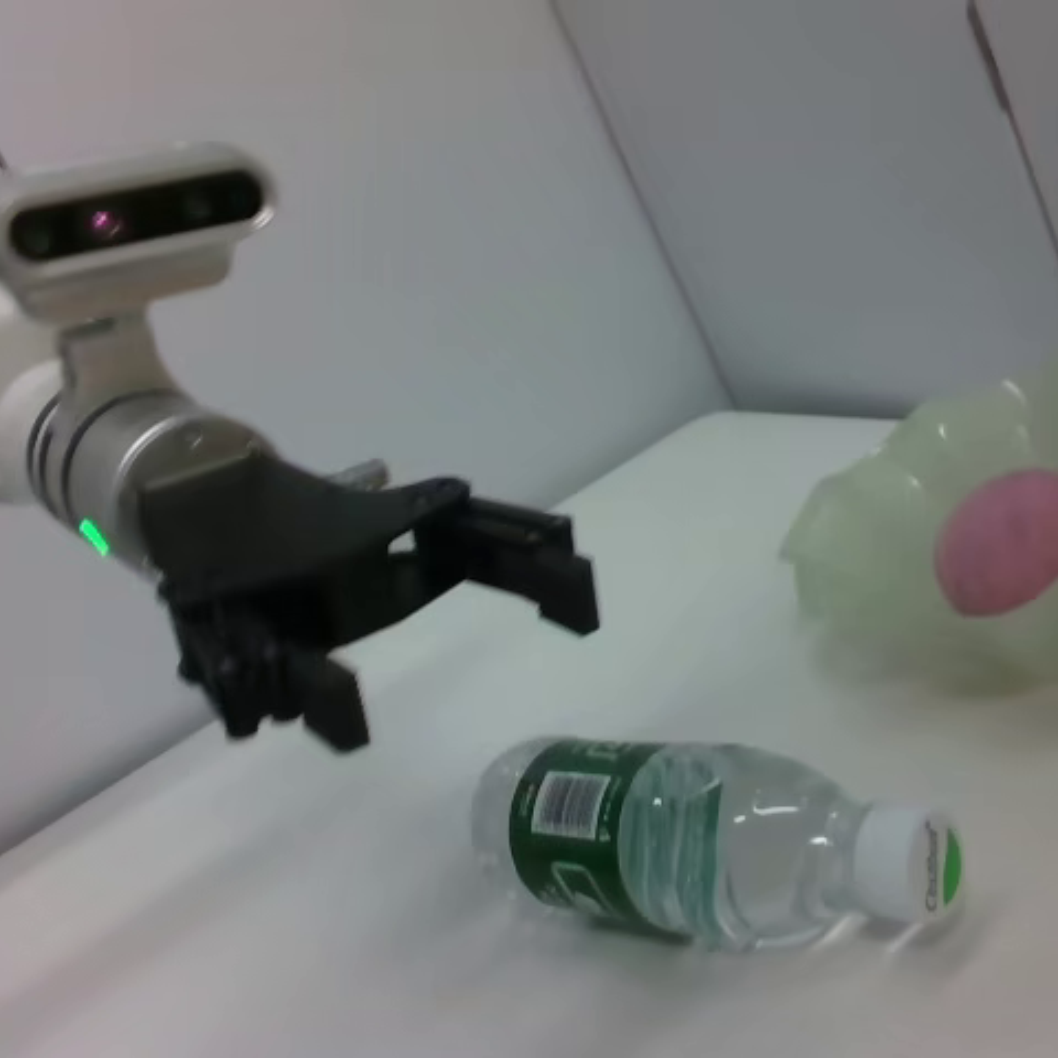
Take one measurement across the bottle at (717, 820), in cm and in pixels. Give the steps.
Actual size ≈ 6.3 cm
Edge pixels: (713, 948), (721, 743)
Size in the image = sqrt((721 - 713)^2 + (948 - 743)^2) = 205 px
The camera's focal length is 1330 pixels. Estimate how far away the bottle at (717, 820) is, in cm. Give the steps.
Distance from the camera = focal length * actual size / size in the image = 1330 * 6.3 / 205 = 40.9 cm
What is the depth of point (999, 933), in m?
0.381
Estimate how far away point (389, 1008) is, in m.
0.485
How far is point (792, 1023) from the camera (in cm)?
38.5
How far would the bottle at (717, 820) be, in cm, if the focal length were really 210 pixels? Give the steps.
Distance from the camera = focal length * actual size / size in the image = 210 * 6.3 / 205 = 6.5 cm
